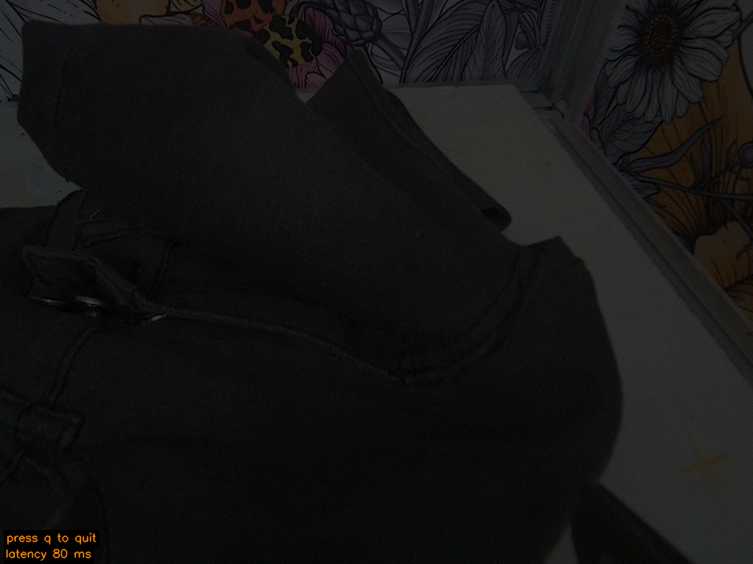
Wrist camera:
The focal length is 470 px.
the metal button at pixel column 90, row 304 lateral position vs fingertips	left by 4 inches
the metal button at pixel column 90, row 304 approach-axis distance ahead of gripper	4 inches
